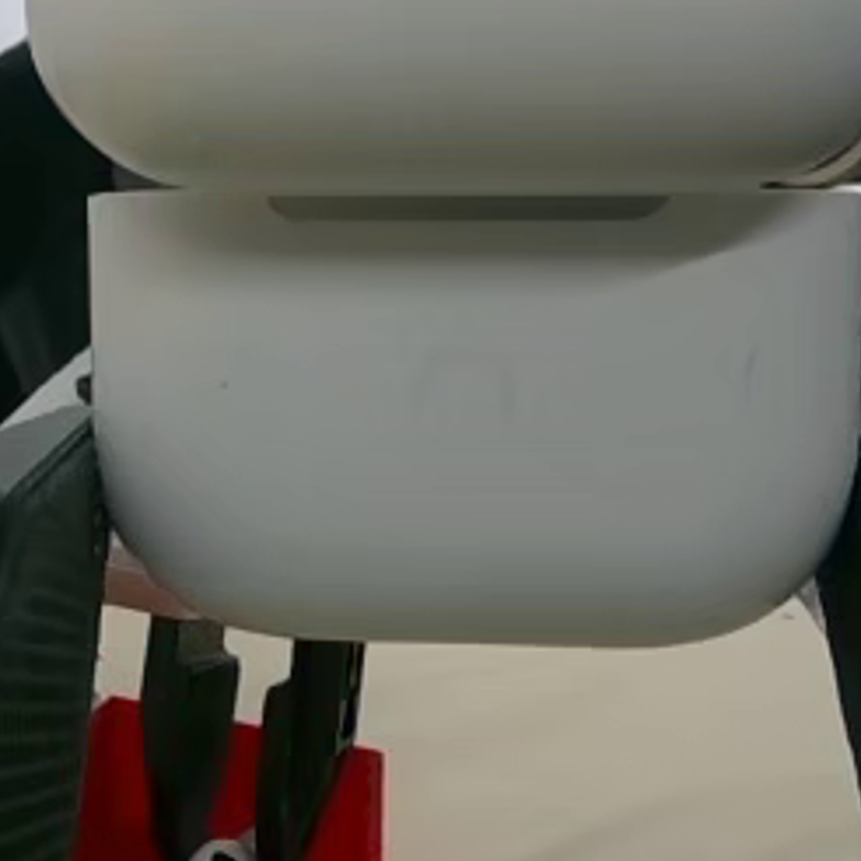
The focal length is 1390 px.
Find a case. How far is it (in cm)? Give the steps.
Position in the image: (477, 243)
Edge pixels: (96, 420), (859, 420)
Span in the image = 859 - 96 = 763 px
Actual span ≈ 5.0 cm
Distance = focal length × actual span / span in the image = 1390 × 5.0 / 763 = 9.1 cm
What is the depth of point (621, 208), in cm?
8.5
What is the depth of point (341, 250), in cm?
8.8
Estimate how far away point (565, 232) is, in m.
0.085
